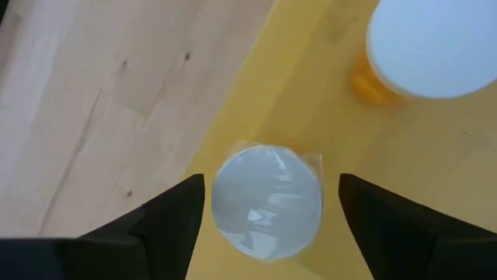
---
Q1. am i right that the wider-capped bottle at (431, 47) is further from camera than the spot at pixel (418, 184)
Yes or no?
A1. no

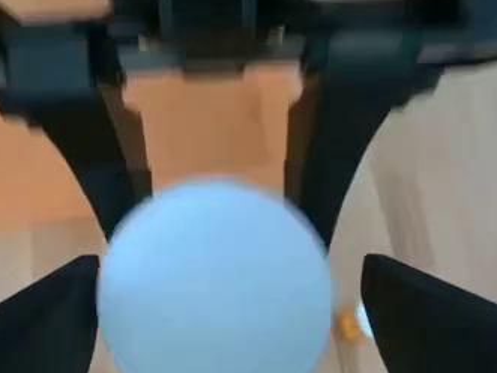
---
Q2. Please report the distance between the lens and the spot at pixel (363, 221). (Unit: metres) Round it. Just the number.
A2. 0.33

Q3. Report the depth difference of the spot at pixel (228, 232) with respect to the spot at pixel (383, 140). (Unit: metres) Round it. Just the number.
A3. -0.25

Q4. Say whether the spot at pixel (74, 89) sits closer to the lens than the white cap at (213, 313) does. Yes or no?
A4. no

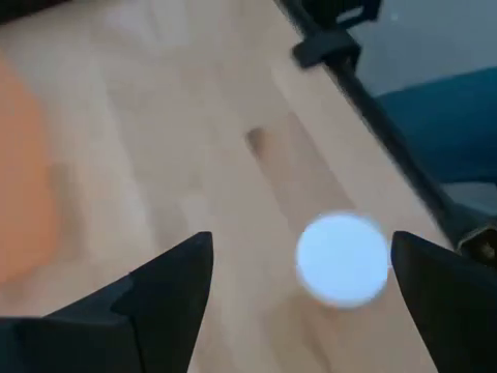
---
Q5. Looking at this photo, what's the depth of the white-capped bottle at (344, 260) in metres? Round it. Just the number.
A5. 0.16

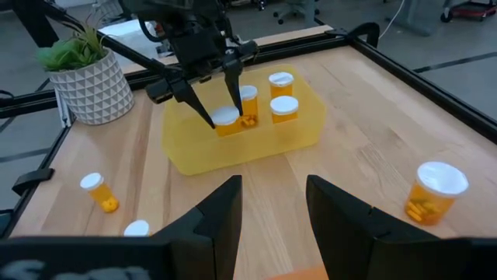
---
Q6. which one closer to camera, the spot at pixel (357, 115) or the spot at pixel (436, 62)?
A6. spot at pixel (357, 115)

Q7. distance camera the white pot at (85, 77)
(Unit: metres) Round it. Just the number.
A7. 0.48

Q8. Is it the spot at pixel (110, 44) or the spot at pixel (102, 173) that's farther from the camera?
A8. spot at pixel (110, 44)

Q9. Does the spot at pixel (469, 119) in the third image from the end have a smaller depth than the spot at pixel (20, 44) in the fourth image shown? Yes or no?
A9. yes

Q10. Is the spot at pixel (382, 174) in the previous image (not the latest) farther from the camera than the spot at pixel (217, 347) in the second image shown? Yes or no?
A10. yes

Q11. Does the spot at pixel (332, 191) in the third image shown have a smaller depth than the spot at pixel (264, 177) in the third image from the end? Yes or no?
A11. yes

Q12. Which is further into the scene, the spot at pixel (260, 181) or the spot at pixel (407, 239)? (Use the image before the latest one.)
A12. spot at pixel (260, 181)

